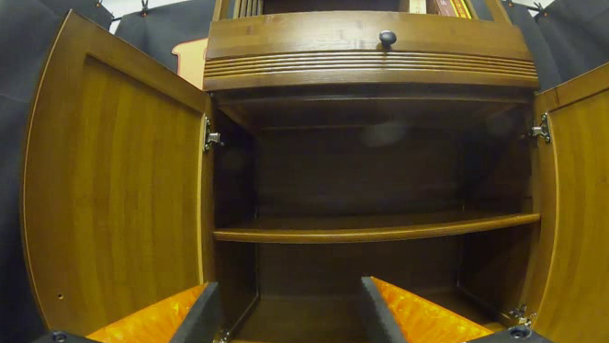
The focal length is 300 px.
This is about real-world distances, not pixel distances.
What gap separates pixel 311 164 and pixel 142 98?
54.2 centimetres

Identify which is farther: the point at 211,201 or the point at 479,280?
the point at 479,280

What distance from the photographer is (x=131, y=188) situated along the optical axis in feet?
0.843

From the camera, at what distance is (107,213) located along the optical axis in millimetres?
221

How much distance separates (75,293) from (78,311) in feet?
0.061

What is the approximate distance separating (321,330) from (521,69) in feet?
2.363

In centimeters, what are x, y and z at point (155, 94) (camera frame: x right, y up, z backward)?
(-16.6, 9.7, -28.9)

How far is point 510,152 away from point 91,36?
692 mm

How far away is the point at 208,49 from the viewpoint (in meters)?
0.423

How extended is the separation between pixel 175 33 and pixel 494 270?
141.4cm

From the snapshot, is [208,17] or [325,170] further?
[208,17]

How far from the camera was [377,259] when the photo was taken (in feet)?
2.536

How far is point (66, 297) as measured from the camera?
15.4 cm

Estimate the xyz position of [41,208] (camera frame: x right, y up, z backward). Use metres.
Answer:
(-0.186, -0.035, -0.146)

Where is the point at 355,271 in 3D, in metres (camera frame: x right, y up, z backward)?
(0.145, -0.318, -0.770)

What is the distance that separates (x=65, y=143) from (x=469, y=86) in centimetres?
52.0

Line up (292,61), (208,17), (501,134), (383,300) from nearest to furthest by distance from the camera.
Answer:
1. (383,300)
2. (292,61)
3. (501,134)
4. (208,17)

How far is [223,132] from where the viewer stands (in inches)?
19.61

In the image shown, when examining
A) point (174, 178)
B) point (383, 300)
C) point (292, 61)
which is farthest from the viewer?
point (292, 61)

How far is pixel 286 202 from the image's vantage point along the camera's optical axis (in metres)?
0.770

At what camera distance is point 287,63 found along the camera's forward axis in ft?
1.352

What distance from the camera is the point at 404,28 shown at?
41.0 centimetres
